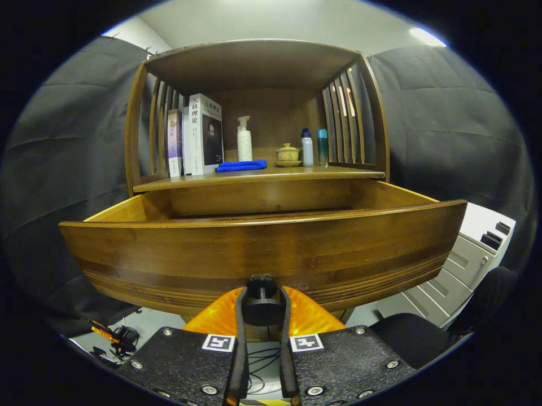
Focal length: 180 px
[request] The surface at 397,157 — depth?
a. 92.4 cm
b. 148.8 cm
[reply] a.
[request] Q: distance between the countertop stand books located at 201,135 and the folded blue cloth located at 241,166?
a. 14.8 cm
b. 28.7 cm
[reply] a.
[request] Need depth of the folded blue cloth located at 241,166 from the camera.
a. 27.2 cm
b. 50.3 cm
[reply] b.
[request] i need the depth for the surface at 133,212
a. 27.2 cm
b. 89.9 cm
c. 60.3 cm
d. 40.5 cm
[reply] a.
